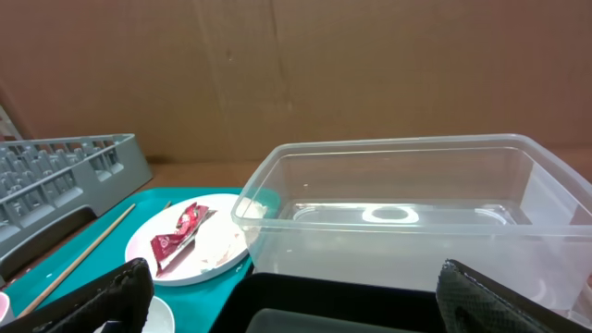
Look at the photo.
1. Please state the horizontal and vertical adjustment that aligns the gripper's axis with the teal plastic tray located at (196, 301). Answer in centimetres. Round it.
left 11 centimetres, down 20 centimetres
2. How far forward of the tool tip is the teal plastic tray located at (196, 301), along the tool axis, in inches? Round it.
~6 inches
